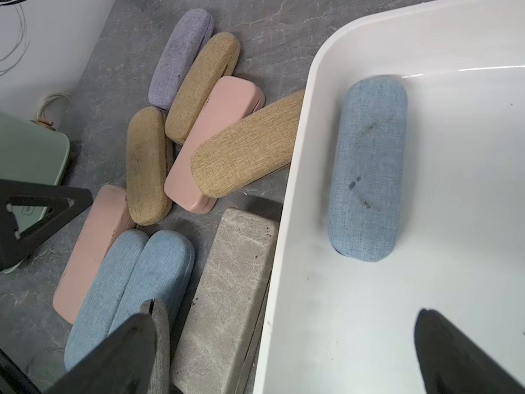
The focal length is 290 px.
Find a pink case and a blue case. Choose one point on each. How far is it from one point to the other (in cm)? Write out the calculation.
Pink case: pixel (109, 221), depth ≈ 38.3 cm
Blue case: pixel (366, 187), depth ≈ 24.3 cm
Gap in the image plane ≈ 30.8 cm
Depth gap = 38.3 − 24.3 = 14.0 cm
Distance = √(gap in the image plane² + depth gap²) = √(30.8² + 14.0²) = 33.8 cm
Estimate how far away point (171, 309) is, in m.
0.309
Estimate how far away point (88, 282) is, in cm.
36.2
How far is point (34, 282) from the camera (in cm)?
45.7
